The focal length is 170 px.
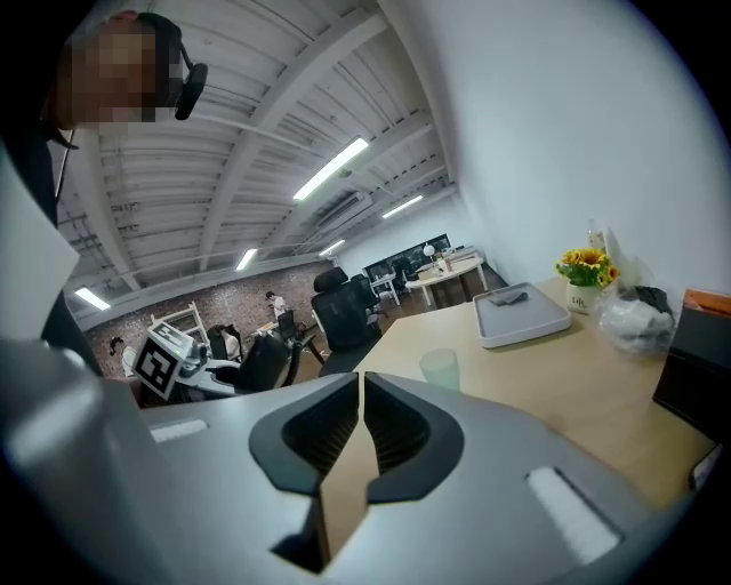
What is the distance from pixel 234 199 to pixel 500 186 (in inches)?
137.91

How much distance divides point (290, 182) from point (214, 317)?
12.428ft

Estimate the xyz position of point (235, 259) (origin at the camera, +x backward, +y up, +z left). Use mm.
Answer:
(-4112, 849, 3637)

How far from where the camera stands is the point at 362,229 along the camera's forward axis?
15.566ft

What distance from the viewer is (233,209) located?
7.886 ft

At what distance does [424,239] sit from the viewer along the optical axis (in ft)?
15.129

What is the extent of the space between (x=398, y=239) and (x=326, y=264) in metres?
2.525

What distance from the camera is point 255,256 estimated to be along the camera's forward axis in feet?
13.936

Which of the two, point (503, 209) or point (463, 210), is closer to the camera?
point (503, 209)

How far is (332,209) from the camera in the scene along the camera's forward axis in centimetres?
406.2

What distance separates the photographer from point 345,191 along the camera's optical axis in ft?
11.367

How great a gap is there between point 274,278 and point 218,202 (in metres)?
3.316

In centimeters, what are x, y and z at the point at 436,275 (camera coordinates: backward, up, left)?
(-176.2, 15.4, -75.1)

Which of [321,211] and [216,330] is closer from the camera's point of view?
[216,330]

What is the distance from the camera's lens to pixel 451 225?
4.382 metres

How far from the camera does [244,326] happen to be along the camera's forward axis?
4148 millimetres

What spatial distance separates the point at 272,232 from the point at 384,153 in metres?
3.113

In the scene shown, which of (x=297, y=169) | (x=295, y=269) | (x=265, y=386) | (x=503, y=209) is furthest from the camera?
(x=295, y=269)

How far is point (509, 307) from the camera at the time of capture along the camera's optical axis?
50.1 centimetres

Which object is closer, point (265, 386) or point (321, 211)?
point (265, 386)

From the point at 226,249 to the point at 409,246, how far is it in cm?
479.0

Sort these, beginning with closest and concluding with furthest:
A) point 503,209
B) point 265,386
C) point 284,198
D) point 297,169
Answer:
point 265,386, point 503,209, point 297,169, point 284,198

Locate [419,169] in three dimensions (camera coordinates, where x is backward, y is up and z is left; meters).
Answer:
(-3.450, 2.811, -1.241)
